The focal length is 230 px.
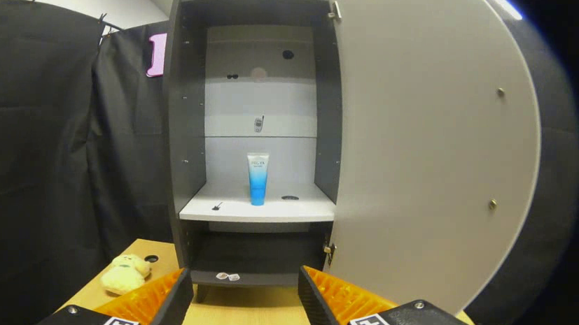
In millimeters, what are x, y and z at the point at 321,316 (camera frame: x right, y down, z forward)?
(21, 88, 91)

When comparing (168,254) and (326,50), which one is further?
(168,254)

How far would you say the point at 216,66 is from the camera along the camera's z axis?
64.4cm

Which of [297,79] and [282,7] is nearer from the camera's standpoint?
[282,7]

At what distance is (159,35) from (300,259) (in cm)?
121.5

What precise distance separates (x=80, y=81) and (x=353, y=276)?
1.250 m

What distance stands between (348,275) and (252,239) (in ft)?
1.320

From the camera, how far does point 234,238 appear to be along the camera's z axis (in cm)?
68.2

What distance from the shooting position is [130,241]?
817 mm

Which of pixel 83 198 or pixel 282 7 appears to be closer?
pixel 282 7

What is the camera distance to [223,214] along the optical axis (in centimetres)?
43.4

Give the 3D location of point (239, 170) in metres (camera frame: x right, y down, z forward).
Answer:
(-0.152, 0.029, 0.694)

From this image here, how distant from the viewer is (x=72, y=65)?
1.829 feet

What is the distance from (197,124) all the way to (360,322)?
61.9 cm

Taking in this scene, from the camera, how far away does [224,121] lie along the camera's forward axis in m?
0.668

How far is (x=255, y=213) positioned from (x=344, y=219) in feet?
0.587

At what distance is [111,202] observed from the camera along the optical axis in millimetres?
782

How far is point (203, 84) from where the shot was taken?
0.620 m

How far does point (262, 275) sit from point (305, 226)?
0.286 m

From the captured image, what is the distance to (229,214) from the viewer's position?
17.30 inches

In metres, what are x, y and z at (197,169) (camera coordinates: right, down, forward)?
(-0.244, 0.020, 0.574)
